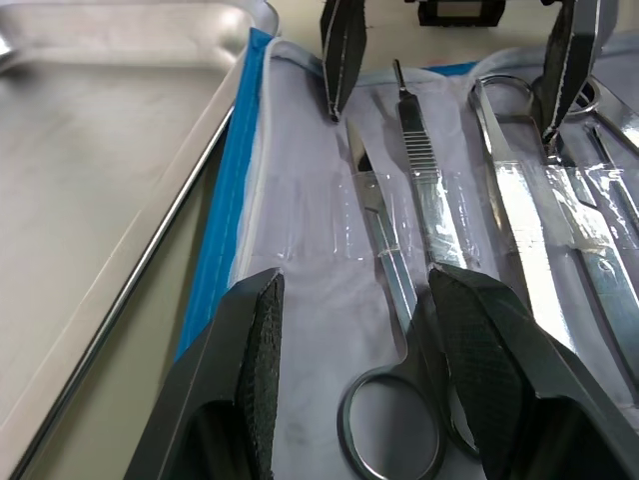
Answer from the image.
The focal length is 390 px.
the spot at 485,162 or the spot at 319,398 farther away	the spot at 485,162
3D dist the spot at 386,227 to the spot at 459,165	4 centimetres
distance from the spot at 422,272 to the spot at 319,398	4 centimetres
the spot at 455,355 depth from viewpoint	8 centimetres
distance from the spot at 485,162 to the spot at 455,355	7 centimetres
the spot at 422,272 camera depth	11 centimetres
